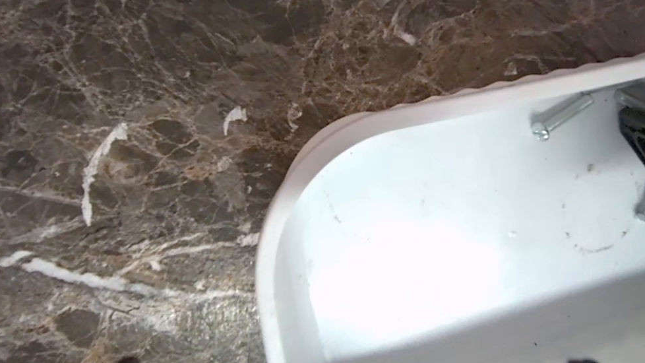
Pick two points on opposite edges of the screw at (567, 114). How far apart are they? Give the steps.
True size ~ 3.5 cm
Edge pixels: (533, 134), (593, 100)
Size in the image = sqrt((593 - 533)**2 + (134 - 100)**2) = 69 px
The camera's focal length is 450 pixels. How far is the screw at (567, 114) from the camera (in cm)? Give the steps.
Distance = focal length * true size / size in the image = 450 * 3.5 / 69 = 22.8 cm
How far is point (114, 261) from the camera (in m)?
0.184
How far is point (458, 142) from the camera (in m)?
0.208
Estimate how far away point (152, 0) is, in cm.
17.1
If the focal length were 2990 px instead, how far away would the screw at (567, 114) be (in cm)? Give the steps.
Distance = focal length * true size / size in the image = 2990 * 3.5 / 69 = 151.7 cm
